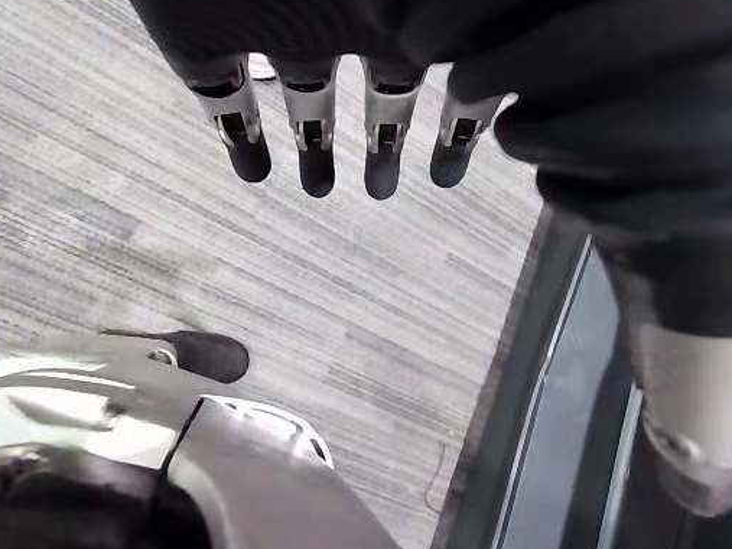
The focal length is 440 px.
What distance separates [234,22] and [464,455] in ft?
2.264

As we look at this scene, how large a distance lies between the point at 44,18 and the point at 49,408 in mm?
590

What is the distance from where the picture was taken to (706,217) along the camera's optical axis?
0.201 ft

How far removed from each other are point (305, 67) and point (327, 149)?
0.185 feet

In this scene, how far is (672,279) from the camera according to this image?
7.0 cm

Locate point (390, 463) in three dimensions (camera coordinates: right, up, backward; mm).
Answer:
(36, -272, -620)

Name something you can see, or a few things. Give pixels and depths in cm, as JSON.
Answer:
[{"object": "floor", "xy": [65, 150], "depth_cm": 51.7}]

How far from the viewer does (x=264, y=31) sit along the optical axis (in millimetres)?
81

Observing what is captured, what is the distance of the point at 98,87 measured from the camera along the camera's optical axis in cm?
53.8

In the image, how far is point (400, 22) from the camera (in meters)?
0.069

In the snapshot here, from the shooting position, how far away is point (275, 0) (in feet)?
0.238

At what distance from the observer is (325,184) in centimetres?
17.9

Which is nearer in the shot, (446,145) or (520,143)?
(520,143)

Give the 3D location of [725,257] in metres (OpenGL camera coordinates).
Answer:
(0.052, 0.002, -0.064)

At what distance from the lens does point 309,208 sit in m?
0.620

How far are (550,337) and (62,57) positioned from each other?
704 mm

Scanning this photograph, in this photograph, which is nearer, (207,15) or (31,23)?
(207,15)

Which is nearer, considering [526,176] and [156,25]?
[156,25]
